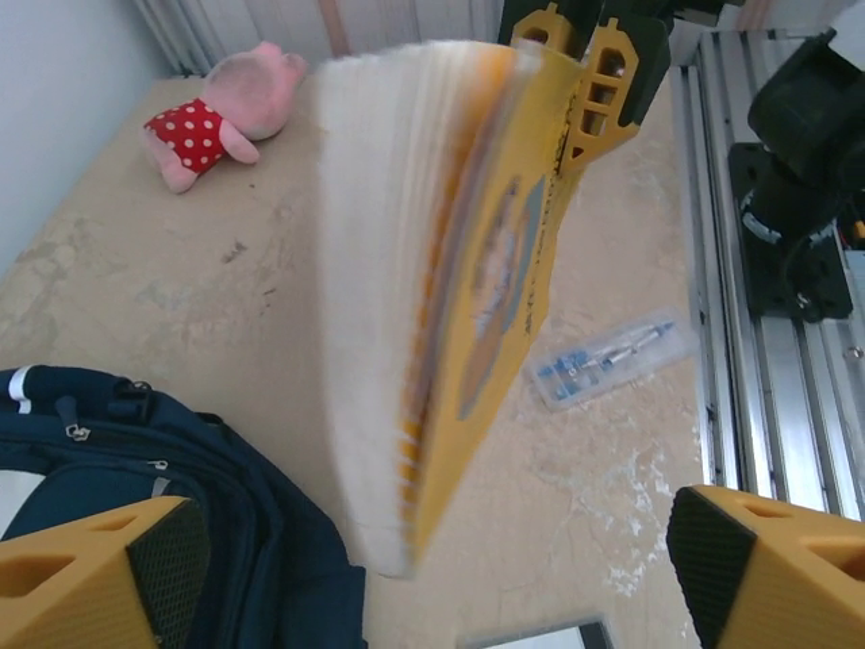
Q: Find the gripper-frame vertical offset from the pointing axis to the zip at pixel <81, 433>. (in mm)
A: 176 mm down
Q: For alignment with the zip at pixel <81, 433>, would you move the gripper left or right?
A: left
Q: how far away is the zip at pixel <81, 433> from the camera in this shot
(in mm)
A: 392 mm
